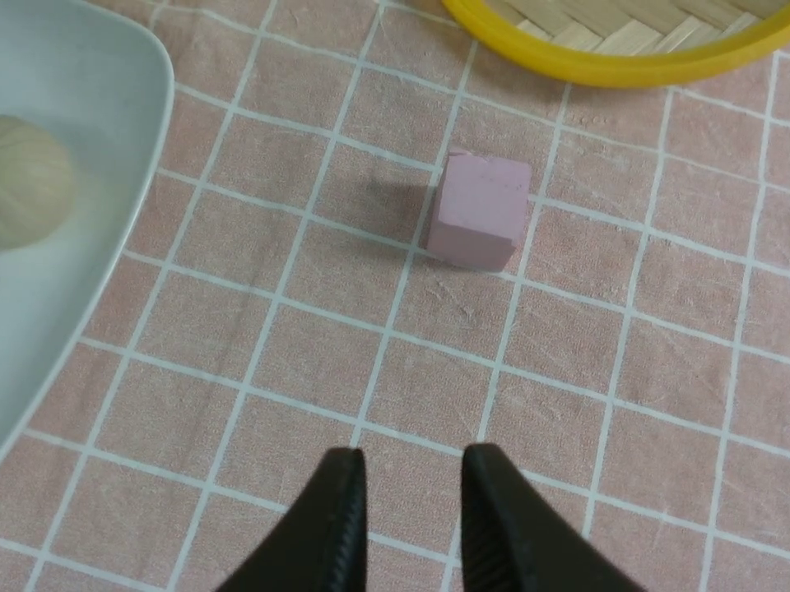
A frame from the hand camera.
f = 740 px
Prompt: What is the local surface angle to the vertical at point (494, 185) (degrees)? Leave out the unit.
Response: 89

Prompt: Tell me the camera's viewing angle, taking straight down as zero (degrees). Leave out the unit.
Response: 20

